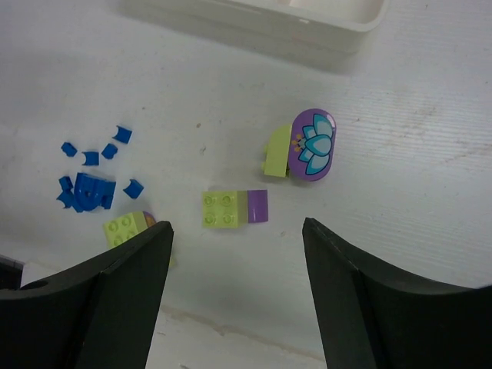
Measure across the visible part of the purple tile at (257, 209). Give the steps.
Real span ≈ 3.2 cm
Endpoints: (257, 190), (257, 222)
Span in pixels = 222 - 190 = 32 px
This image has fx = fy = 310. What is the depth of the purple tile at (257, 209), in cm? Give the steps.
Depth = focal length × real span / span in pixels = 310 × 3.2 / 32 = 31.0 cm
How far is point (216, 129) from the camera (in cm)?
31.9
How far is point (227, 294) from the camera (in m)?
0.314
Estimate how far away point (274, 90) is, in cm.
30.5
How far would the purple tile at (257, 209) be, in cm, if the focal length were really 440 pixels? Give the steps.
Depth = focal length × real span / span in pixels = 440 × 3.2 / 32 = 44.0 cm
